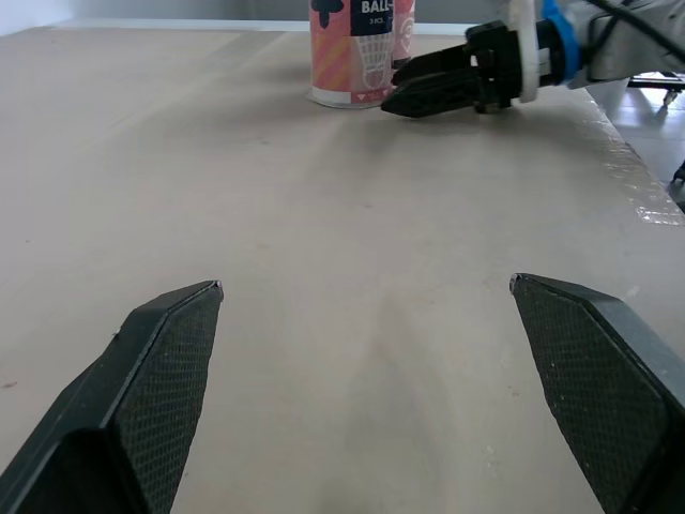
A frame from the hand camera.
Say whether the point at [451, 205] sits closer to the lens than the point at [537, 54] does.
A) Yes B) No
A
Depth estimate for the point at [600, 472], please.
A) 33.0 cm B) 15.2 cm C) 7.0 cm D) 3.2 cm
C
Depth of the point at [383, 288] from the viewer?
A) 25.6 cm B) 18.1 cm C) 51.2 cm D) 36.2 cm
B
